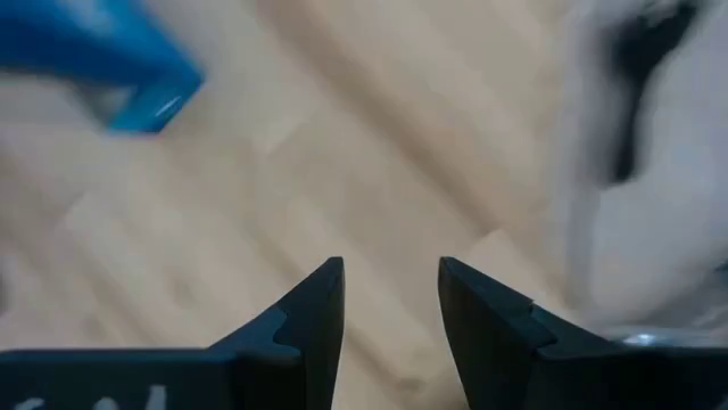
Input: Which way should I jog the tool to line it up with the bin at (648, 195), left or right?
Output: Right
Input: What forward distance along the gripper's axis separates the fingertips from the bin at (648, 195), in inches?
Output: Around 5.4 inches
